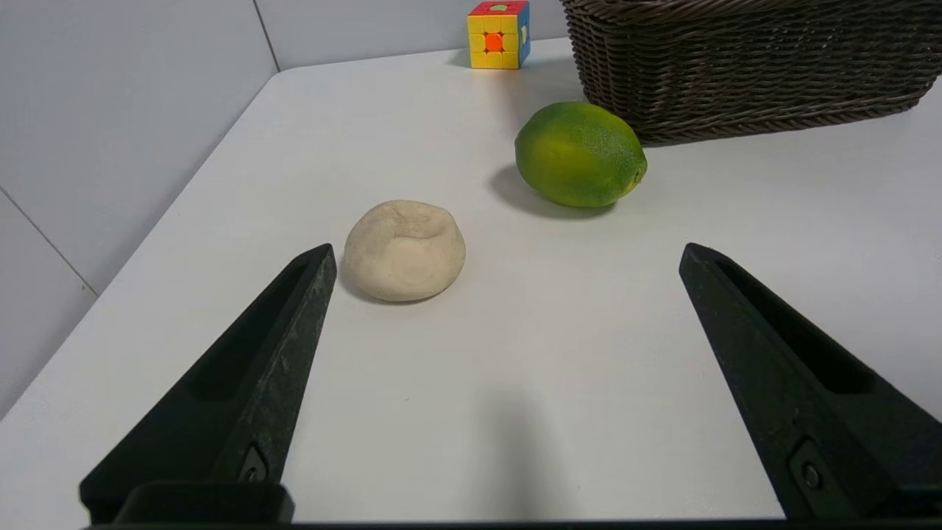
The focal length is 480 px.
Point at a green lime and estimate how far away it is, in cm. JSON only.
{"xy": [581, 154], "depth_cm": 27.4}
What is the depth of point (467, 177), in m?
0.358
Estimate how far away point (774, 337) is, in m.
0.086
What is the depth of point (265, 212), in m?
0.352
